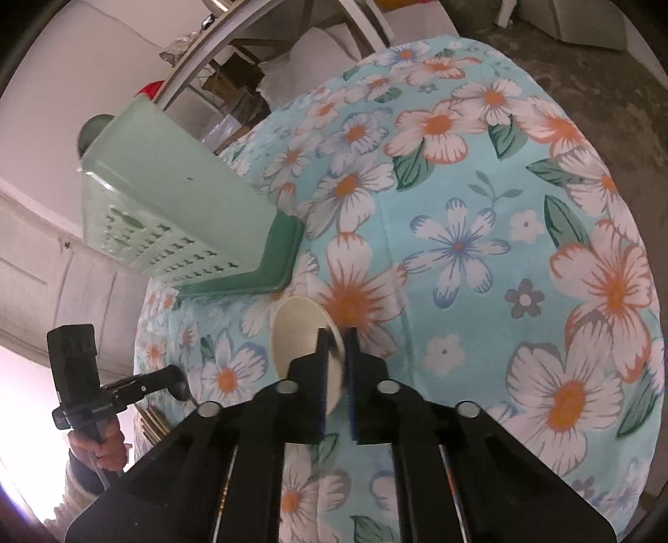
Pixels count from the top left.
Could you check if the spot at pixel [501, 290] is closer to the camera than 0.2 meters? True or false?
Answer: True
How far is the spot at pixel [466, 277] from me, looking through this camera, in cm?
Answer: The spot at pixel [466, 277] sits about 10.3 centimeters away.
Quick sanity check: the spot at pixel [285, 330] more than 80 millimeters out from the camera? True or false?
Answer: True
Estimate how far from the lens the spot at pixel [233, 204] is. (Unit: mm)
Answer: The spot at pixel [233, 204] sits about 132 millimeters away.
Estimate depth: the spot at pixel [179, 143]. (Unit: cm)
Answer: Roughly 10.1 centimeters.
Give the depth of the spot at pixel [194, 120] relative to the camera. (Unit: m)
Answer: Approximately 1.513 meters.
